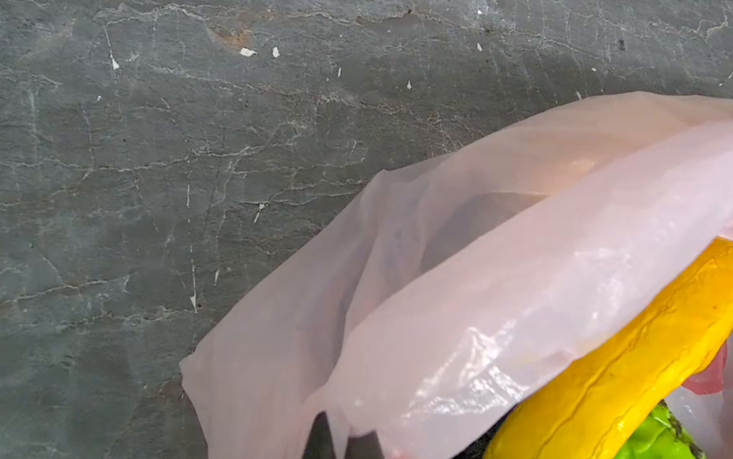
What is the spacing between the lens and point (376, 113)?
0.738 feet

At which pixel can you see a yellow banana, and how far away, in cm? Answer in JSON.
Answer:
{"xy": [621, 390], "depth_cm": 14.4}

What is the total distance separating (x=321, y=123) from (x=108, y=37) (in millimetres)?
101

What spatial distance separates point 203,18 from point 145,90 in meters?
0.05

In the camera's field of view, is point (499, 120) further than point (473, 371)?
Yes

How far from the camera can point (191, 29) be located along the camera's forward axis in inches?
7.86

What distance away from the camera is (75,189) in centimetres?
16.9

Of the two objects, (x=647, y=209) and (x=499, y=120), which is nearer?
(x=647, y=209)

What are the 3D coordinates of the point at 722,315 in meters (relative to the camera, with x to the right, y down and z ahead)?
(0.112, 0.024, 0.149)

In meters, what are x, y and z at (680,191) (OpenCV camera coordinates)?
(0.073, -0.009, 0.108)

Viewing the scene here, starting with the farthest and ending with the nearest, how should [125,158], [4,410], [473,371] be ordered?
1. [125,158]
2. [4,410]
3. [473,371]

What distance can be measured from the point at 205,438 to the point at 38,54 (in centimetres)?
16.1

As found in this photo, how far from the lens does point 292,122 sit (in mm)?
208

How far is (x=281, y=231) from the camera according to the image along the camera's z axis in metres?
0.19

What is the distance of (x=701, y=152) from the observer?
110 millimetres

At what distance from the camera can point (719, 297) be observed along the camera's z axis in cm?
14.9

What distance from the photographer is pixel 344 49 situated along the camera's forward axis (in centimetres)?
22.7

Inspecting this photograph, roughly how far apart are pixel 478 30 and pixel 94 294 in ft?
0.78
